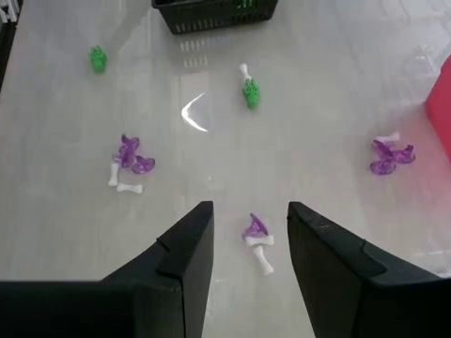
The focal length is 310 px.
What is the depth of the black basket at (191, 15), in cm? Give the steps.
True size ~ 13.3 cm
Edges: (163, 17), (271, 17)
Size in the image = 271 - 163 = 108 px
Distance = focal length * true size / size in the image = 310 * 13.3 / 108 = 38.2 cm
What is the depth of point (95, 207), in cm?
29.3
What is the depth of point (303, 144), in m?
0.31
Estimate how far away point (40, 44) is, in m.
0.40
